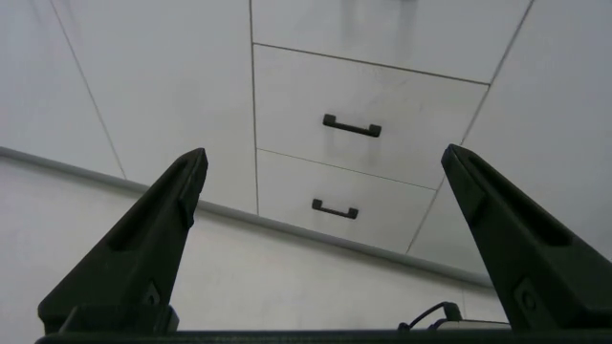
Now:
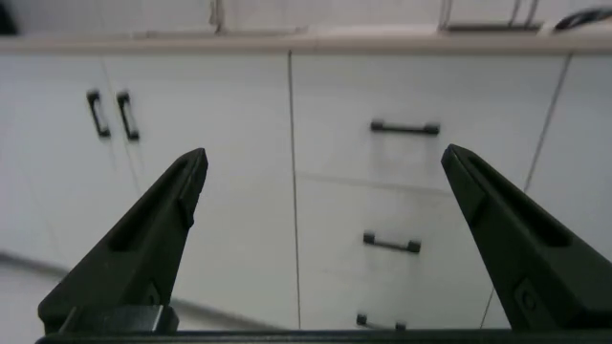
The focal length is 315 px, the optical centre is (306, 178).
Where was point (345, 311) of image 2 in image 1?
[304, 193]
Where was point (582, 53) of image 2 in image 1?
out of view
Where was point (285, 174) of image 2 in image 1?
[242, 39]
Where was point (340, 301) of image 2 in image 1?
[300, 184]
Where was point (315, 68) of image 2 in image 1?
out of view
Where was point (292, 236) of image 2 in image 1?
[251, 114]
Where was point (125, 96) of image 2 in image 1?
out of view
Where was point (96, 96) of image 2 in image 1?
out of view
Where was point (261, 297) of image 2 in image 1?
[222, 179]
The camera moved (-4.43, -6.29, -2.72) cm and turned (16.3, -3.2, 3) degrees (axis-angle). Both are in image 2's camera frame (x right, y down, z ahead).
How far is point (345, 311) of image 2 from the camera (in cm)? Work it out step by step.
In image 1: (304, 193)
Lens distortion: small
Without the rotation = (304, 193) rotated by (-16.3, 3.2, -3) degrees = (325, 286)
Parallax in y = 286 − 311 = -25 px
Pixels from centre = 286 − 178 = 108 px
Depth = (focal length × move down − pixels from centre × move ahead) / parallax = (315 × (-6.29) − 108 × (-2.72)) / (-25) = (-1981.35 − (-293.76)) / (-25) = -1687.59 / (-25) = 67.5 cm
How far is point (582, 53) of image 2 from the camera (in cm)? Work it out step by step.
In image 1: out of view, so can't triangulate
Estimated depth ≈ 38.8 cm
